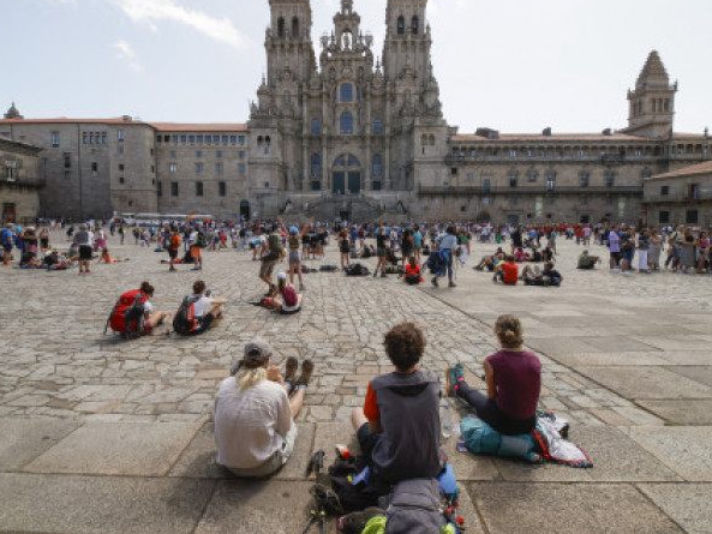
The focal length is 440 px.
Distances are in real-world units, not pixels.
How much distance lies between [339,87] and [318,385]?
57584mm

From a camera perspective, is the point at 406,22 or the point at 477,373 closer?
the point at 477,373

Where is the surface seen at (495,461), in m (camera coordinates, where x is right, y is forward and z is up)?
(1.07, 3.54, -1.50)

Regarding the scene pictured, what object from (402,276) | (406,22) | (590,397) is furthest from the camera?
(406,22)

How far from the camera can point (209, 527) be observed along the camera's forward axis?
2682mm

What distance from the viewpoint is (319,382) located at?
5080 millimetres

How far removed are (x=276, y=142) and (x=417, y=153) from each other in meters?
16.9

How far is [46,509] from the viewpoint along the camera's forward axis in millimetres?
2817

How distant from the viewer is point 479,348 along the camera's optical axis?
6507 mm

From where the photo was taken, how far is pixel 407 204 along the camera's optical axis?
1983 inches

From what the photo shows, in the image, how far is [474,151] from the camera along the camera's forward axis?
56.0 m

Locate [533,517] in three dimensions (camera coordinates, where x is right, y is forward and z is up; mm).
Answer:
(1097, 2877, -1558)

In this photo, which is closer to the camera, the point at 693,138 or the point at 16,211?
the point at 16,211

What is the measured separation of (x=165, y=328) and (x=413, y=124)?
49.9m

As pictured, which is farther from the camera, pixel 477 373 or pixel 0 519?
pixel 477 373

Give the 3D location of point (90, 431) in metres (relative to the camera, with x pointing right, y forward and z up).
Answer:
(-2.36, 3.83, -1.45)

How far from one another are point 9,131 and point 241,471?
67.3m

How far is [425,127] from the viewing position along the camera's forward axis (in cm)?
5219

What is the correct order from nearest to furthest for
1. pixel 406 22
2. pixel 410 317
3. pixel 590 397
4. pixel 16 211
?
pixel 590 397, pixel 410 317, pixel 16 211, pixel 406 22

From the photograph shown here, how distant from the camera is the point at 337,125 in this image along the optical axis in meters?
57.5

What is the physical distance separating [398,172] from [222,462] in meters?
56.2

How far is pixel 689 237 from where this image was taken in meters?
16.3

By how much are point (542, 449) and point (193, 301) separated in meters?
5.35
